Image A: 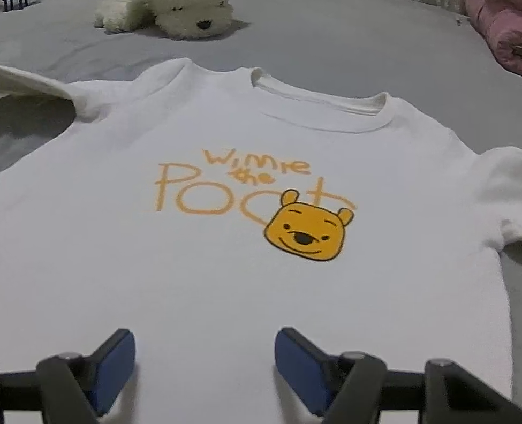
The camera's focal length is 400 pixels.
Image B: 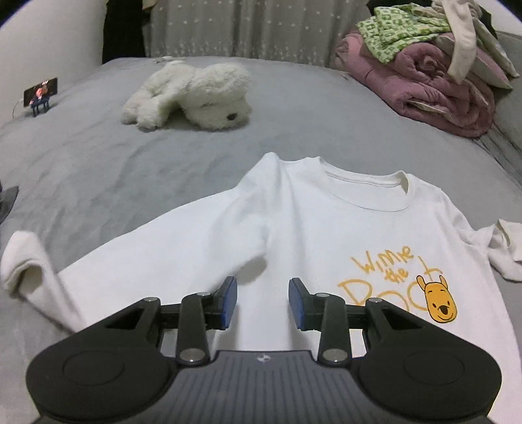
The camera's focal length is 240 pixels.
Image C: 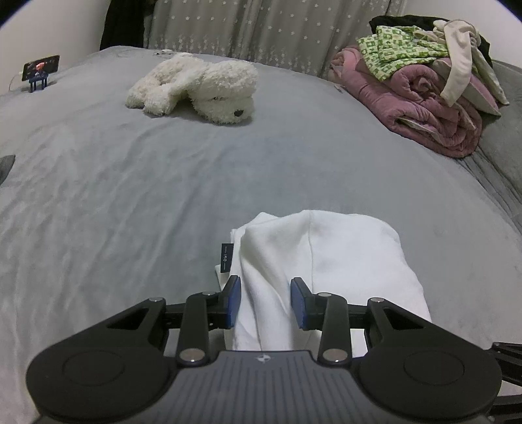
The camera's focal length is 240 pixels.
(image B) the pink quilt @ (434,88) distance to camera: 60 centimetres.
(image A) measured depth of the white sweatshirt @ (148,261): 21 centimetres.
